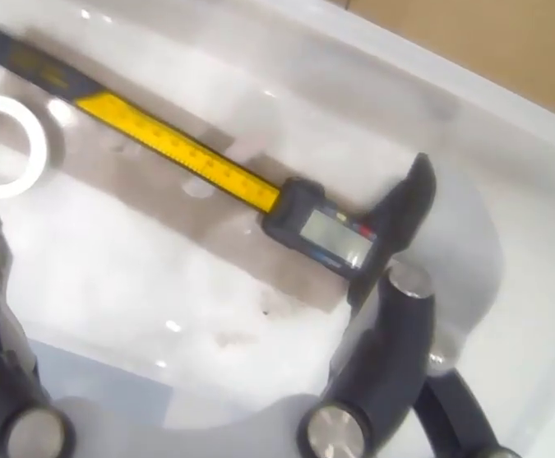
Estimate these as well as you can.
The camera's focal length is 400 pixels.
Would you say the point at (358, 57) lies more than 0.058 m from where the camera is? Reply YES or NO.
YES
